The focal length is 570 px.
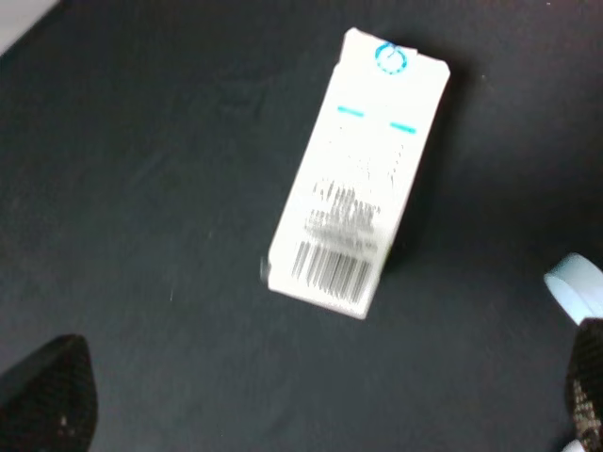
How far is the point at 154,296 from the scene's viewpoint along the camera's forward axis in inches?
10.97

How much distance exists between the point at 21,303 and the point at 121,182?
0.258 feet

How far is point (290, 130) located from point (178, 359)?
123 mm

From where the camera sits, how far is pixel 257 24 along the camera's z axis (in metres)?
0.27

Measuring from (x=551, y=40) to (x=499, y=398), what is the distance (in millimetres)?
164

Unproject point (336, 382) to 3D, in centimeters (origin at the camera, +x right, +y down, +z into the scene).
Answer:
(1.4, 7.4, 27.5)

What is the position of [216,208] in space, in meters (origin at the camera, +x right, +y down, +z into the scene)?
(-0.044, -0.010, 0.274)

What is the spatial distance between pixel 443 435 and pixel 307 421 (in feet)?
0.21

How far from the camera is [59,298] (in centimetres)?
28.3

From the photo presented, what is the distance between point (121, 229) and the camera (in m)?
0.28

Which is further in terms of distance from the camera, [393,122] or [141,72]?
[141,72]

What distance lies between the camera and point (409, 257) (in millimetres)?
269

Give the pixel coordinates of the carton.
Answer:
[357,179]

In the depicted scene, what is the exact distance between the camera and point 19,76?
0.914 ft

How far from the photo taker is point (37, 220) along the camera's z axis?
28.2 centimetres

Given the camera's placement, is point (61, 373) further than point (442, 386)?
No

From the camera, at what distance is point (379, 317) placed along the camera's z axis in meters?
0.27

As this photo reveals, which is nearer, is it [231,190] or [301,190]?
[301,190]
